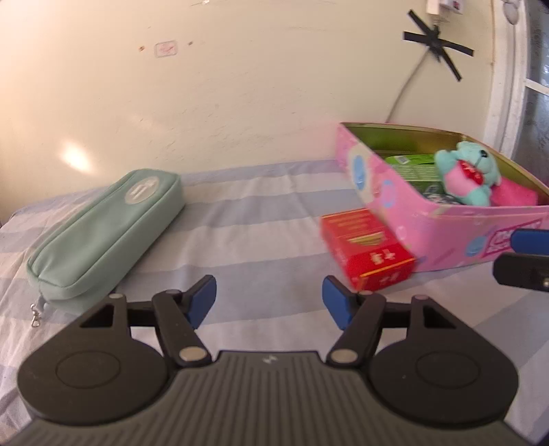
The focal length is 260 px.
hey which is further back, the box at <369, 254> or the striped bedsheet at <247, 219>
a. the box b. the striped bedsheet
b
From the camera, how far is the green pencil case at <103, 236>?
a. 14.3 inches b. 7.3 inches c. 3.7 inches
b
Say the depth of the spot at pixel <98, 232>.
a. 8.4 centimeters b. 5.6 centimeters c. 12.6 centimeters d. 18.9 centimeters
d
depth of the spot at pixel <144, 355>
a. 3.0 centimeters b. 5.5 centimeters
b
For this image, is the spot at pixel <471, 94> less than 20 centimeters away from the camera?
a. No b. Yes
a
